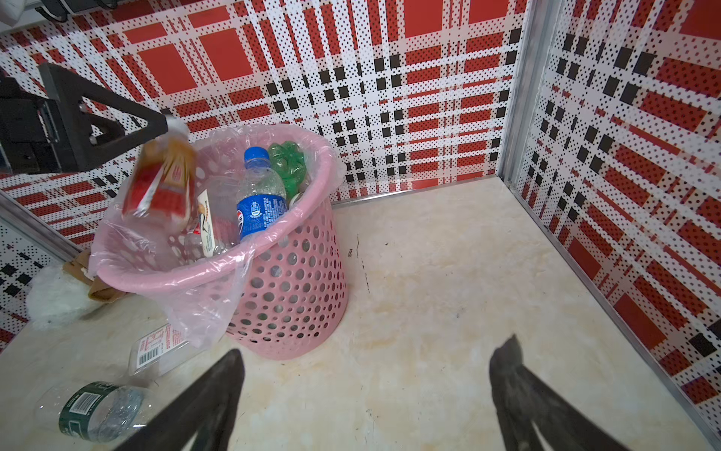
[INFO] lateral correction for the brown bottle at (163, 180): left
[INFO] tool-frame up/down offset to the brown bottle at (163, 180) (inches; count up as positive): 0.2
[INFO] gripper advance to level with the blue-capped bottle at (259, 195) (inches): 8.1
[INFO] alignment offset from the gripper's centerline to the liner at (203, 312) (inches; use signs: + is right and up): [-5.5, -2.9]
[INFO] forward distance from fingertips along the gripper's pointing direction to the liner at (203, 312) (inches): 3.9
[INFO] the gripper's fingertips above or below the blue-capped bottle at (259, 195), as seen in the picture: below
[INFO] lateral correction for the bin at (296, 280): left
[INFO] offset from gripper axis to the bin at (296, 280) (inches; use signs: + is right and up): [-3.0, -3.8]
